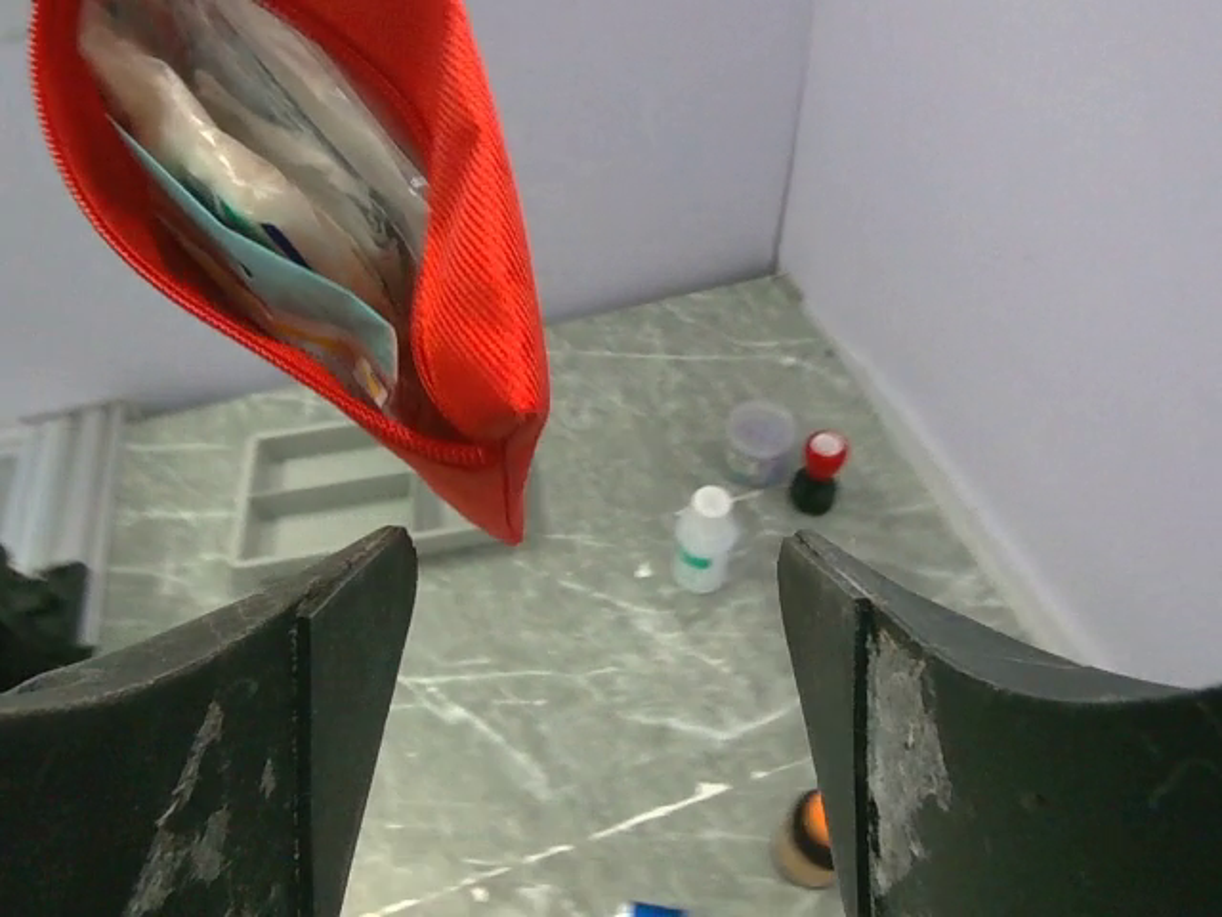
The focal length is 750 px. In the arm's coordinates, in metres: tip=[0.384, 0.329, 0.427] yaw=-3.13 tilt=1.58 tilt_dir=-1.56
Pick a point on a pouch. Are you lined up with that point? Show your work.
Pouch: at (472, 396)
Where the gripper would land if lowered vertically: (629, 907)
Gap right in the picture ≈ -0.021 m
Gap up in the picture ≈ 0.002 m
Picture right, in the arm's axes = (cos(yaw), sin(yaw)) = (cos(-3.13), sin(-3.13)) = (-1.000, -0.012)
Picture up, in the arm's axes = (-sin(yaw), cos(yaw)) = (0.012, -1.000)
Move = gap right × picture right + gap up × picture up = -0.021 × (-1.000, -0.012) + 0.002 × (0.012, -1.000) = (0.021, -0.002) m
Goal = tip + move = (0.384, 0.329) + (0.021, -0.002) = (0.405, 0.327) m
Length of the move = √(0.021² + (-0.002)²) = 0.021 m
Lined up (within 0.02 m)? 0.021 ≥ 0.02, so no
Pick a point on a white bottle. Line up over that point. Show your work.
White bottle: at (707, 533)
Where the gripper would land if lowered vertically: (629, 907)
Gap right in the picture ≈ 0.059 m
Gap up in the picture ≈ 0.228 m
Picture right, in the arm's axes = (cos(yaw), sin(yaw)) = (cos(-3.13), sin(-3.13)) = (-1.000, -0.012)
Picture up, in the arm's axes = (-sin(yaw), cos(yaw)) = (0.012, -1.000)
Move = gap right × picture right + gap up × picture up = 0.059 × (-1.000, -0.012) + 0.228 × (0.012, -1.000) = (-0.056, -0.229) m
Goal = tip + move = (0.384, 0.329) + (-0.056, -0.229) = (0.328, 0.100) m
Length of the move = √((-0.056)² + (-0.229)²) = 0.236 m
Lined up before moving (within 0.02 m)? 0.236 ≥ 0.02, so no
